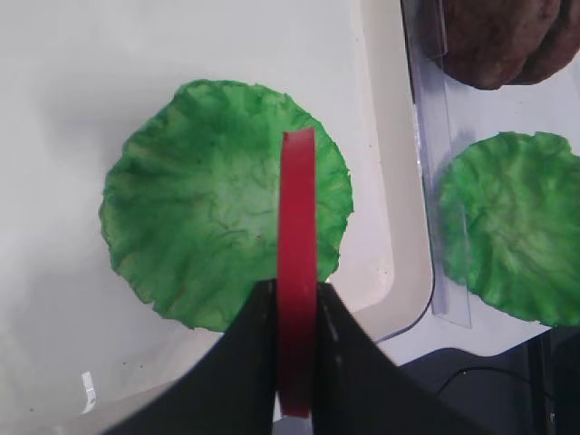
Which has the larger depth value, the tomato slice at pixel (298, 300) or point (176, 309)?
=> point (176, 309)
Need depth of point (262, 276) from the camera. [millimetres] A rough figure will do.
=> 216
How far is point (439, 31) from me, looking through this camera (millimetres)? A rough figure will do.
=> 248
how far is it point (289, 83) to the tomato slice at pixel (298, 300)
[millimetres] A rough figure will do.
=> 165
Depth to point (44, 14), please. [millimetres] A rough figure will do.
=> 190
For this photo, is point (441, 198) or point (289, 83) closer to the camera?
=> point (289, 83)
Point (439, 31) and point (441, 198): distance (millimetres)? A rough figure will do.
=> 100
Between point (176, 309) and point (44, 14), what's the distance (millimetres)? A rough figure will do.
=> 138
